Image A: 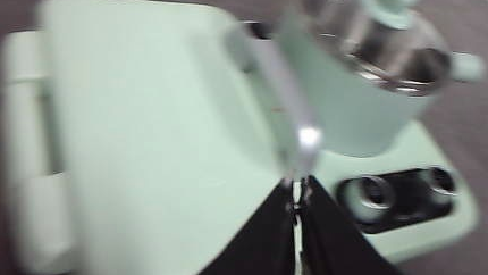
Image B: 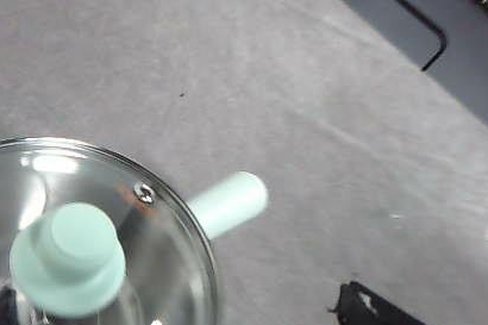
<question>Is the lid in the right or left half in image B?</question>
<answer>Left.</answer>
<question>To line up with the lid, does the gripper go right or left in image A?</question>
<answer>Right.</answer>
